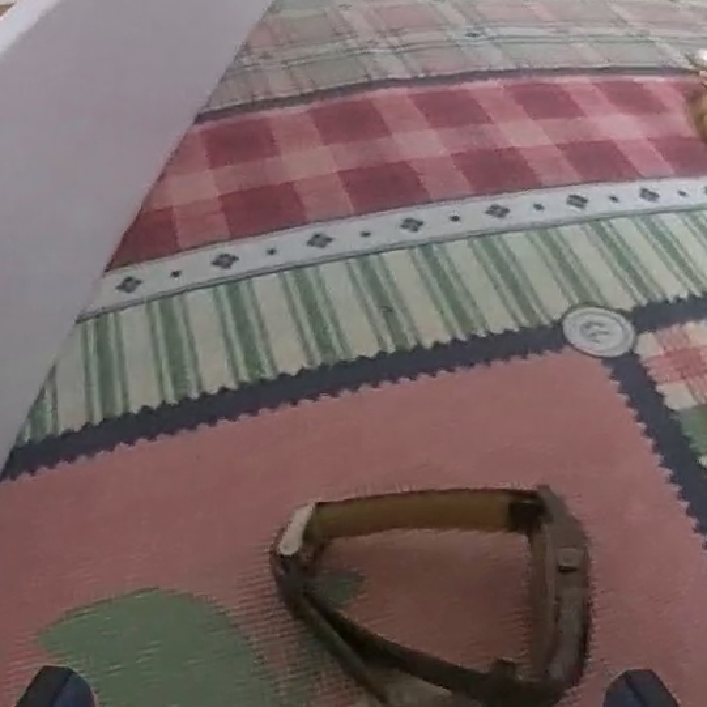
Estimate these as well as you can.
Query: Would the brown leather watch be on the left or right hand side of a person looking over the camera's shoulder?
Result: Right.
Query: Which side of centre, right or left, is the only one the brown leather watch is absent from?
Result: Left.
